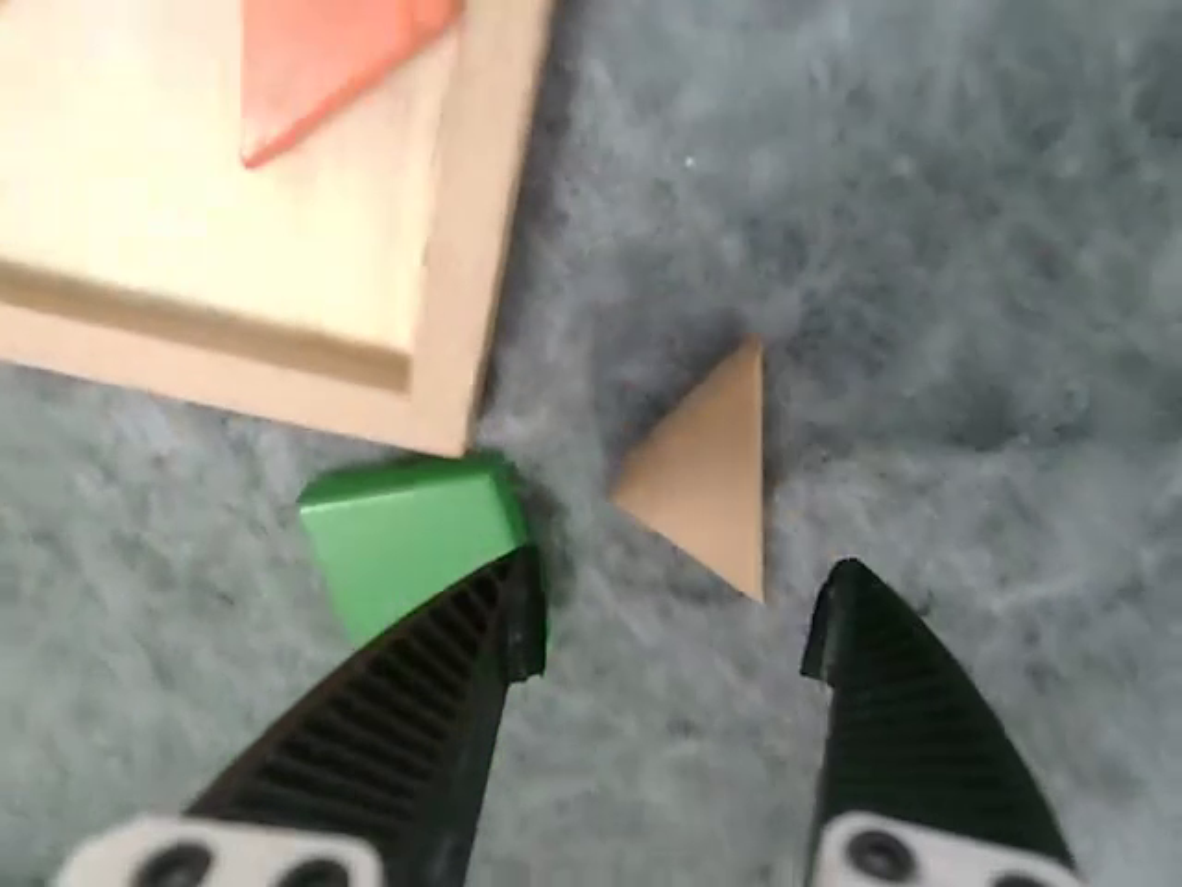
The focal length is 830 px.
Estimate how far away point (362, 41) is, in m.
0.100
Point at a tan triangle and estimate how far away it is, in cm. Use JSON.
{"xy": [706, 473], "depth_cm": 12.6}
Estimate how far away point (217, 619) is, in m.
0.162
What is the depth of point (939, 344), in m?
0.126
